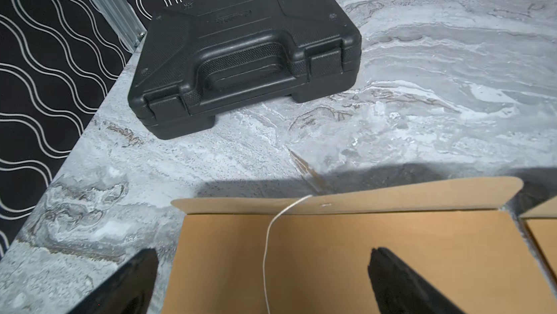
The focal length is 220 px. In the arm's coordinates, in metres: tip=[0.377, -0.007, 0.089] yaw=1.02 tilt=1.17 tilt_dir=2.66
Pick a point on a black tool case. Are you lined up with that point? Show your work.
Black tool case: at (262, 40)
Spot straight below the gripper: (284, 289)
Error right in the image: about -0.004 m
Error up in the image: about 0.188 m
Image right, in the arm's axes = (cos(yaw), sin(yaw)) = (cos(1.02), sin(1.02)) = (0.523, 0.852)
Image up, in the arm's axes = (-sin(yaw), cos(yaw)) = (-0.852, 0.523)
Move = error right * image right + error up * image up = -0.004 * (0.523, 0.852) + 0.188 * (-0.852, 0.523) = (-0.162, 0.095) m
New position = tip + move = (0.377, -0.007) + (-0.162, 0.095) = (0.215, 0.088) m
Distance to move = sqrt((-0.162)^2 + 0.095^2) = 0.188 m
Lined up (within 0.02 m)? 0.188 >= 0.02, so no
